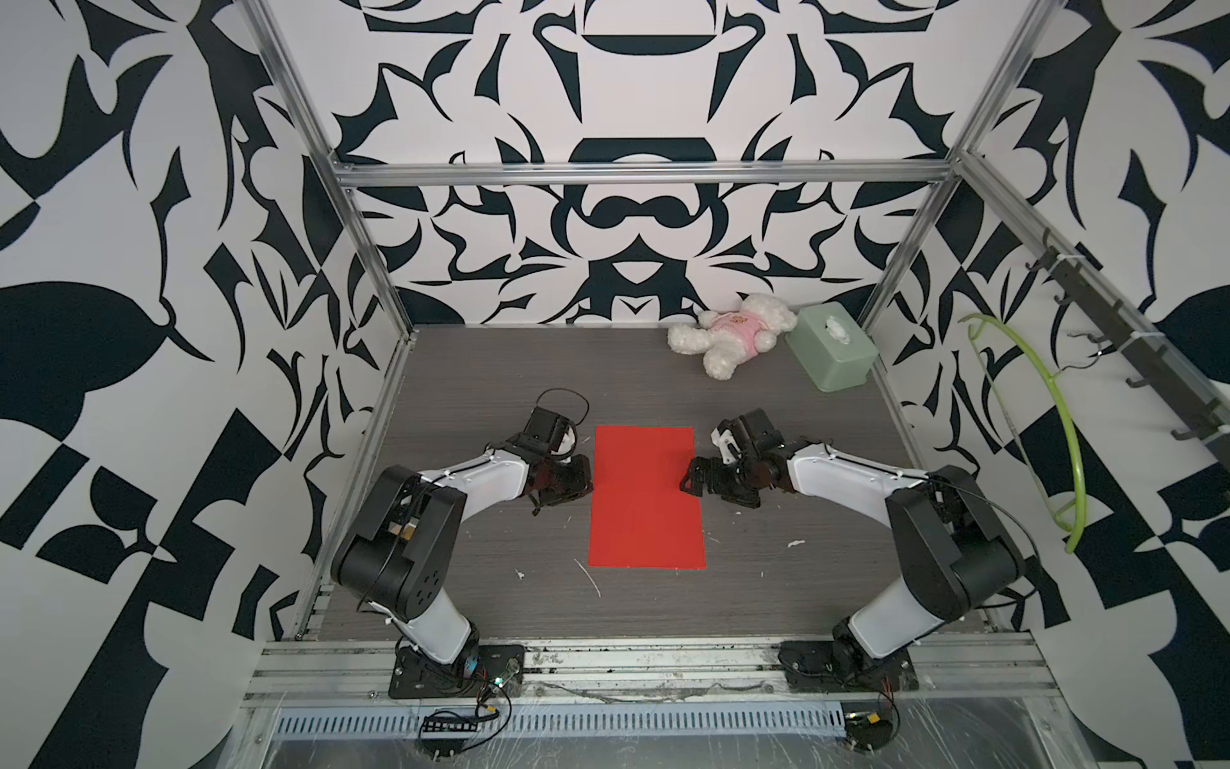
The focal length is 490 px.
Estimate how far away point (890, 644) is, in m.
0.605
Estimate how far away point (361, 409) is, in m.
1.074
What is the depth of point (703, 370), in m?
1.040
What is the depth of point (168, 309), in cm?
60.6
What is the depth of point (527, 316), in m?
1.236
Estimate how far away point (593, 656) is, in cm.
77.2
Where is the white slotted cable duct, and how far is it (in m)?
(578, 721), 0.717 m
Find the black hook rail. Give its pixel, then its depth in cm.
(1094, 308), 65.5 cm
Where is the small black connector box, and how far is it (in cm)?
(863, 728), 73.0 cm
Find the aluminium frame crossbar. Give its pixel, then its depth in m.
(927, 171), 0.945 m
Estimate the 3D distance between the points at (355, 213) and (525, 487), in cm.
71.1
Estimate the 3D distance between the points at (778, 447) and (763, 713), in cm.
40.1
